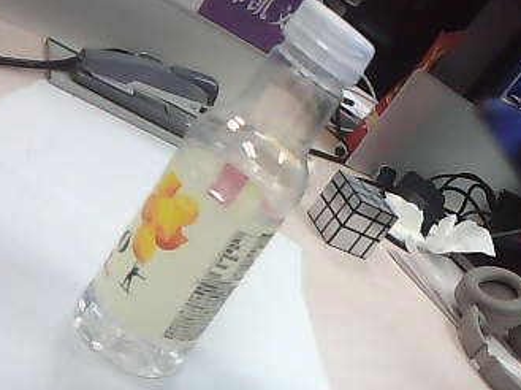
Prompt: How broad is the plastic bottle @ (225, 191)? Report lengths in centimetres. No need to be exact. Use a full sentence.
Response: Side to side, the width of the plastic bottle @ (225, 191) is about 6 cm.

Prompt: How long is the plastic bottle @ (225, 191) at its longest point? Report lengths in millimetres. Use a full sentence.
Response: End to end, the plastic bottle @ (225, 191) spans about 202 mm.

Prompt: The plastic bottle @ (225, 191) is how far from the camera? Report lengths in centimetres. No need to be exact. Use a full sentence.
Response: The camera is separated from the plastic bottle @ (225, 191) by 32 cm.

